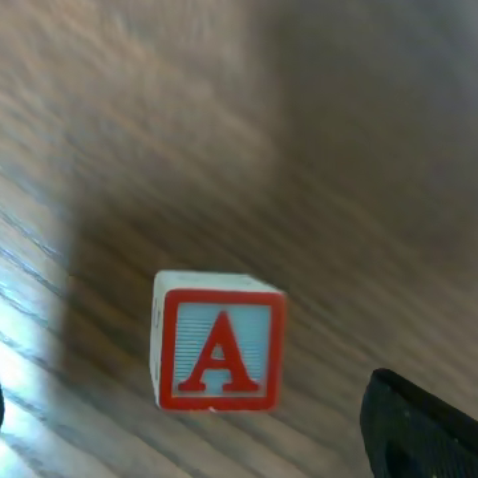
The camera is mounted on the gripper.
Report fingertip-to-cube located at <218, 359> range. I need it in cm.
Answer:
1.3 cm.
